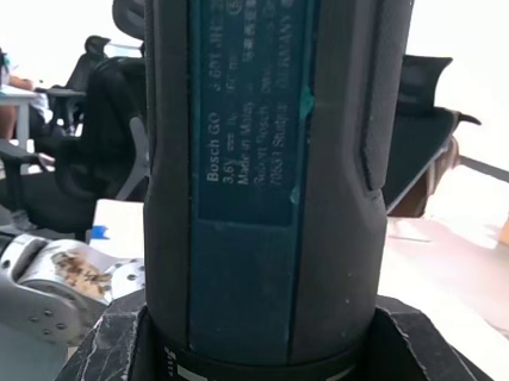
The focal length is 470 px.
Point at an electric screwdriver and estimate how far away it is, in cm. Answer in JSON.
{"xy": [274, 62], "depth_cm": 5.8}
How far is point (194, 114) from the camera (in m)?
0.061
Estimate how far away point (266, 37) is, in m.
0.057
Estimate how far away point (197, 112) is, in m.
0.061
